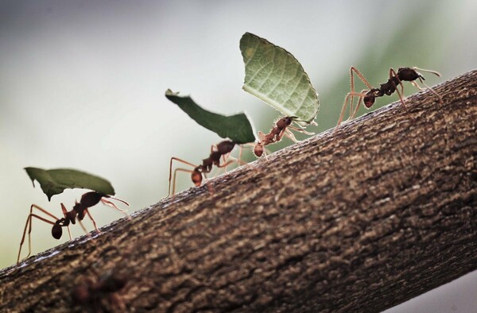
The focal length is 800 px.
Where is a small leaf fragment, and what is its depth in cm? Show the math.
Pixel: (278, 79)
Edges: (241, 38), (314, 118)
Apparent size = √((314 - 241)² + (118 - 38)²) = 108 px
True size ≈ 1.2 cm
Distance = focal length · true size / apparent size = 800 · 1.2 / 108 = 8.9 cm
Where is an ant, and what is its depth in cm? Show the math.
Pixel: (68, 216)
Edges: (21, 237), (123, 200)
Apparent size = √((123 - 21)² + (237 - 200)²) = 109 px
True size ≈ 1.3 cm
Distance = focal length · true size / apparent size = 800 · 1.3 / 109 = 9.5 cm
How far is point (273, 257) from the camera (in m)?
0.077
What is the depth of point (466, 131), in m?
0.080
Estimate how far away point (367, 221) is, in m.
0.077
